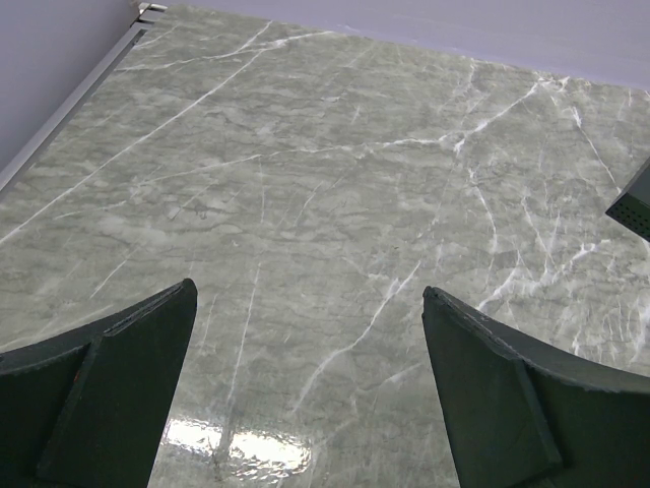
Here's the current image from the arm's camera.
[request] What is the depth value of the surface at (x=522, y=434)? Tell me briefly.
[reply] From the lens, the surface at (x=522, y=434) is about 7.5 centimeters away.
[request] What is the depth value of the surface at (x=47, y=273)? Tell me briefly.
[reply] From the lens, the surface at (x=47, y=273) is about 24.4 centimeters away.
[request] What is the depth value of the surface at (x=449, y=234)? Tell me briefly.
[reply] From the lens, the surface at (x=449, y=234) is about 29.1 centimeters away.
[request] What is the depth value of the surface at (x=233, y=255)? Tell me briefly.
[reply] From the lens, the surface at (x=233, y=255) is about 26.4 centimeters away.
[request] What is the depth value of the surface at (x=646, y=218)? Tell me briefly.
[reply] From the lens, the surface at (x=646, y=218) is about 29.7 centimeters away.
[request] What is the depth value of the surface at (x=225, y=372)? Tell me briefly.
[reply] From the lens, the surface at (x=225, y=372) is about 22.1 centimeters away.
